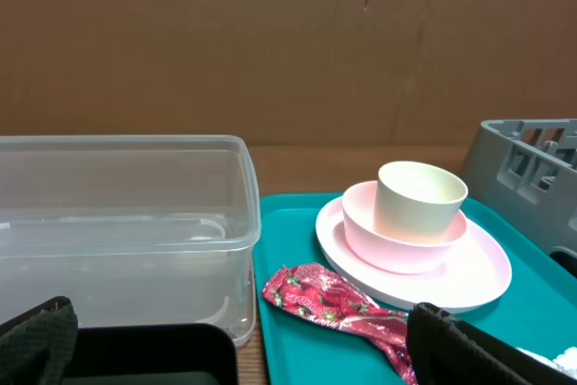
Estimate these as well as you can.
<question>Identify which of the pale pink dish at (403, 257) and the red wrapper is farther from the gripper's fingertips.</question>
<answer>The pale pink dish</answer>
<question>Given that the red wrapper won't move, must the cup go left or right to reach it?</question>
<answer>Left</answer>
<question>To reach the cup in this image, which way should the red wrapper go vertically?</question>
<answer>Up</answer>
